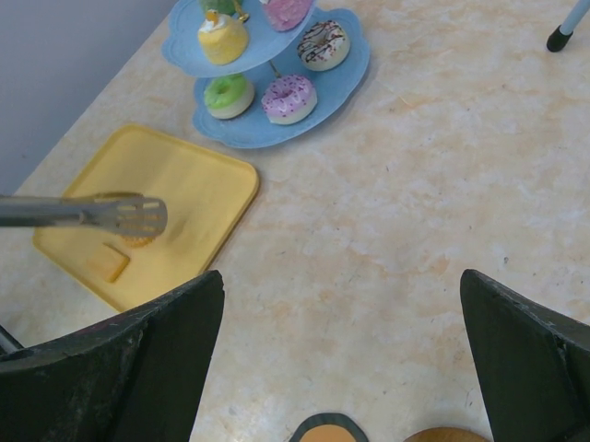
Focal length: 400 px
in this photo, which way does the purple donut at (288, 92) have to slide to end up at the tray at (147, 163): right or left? Left.
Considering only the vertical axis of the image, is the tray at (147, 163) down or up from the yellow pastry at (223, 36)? Down.
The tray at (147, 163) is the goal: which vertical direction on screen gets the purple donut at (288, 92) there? Down.
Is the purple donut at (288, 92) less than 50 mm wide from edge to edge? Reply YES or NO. NO.
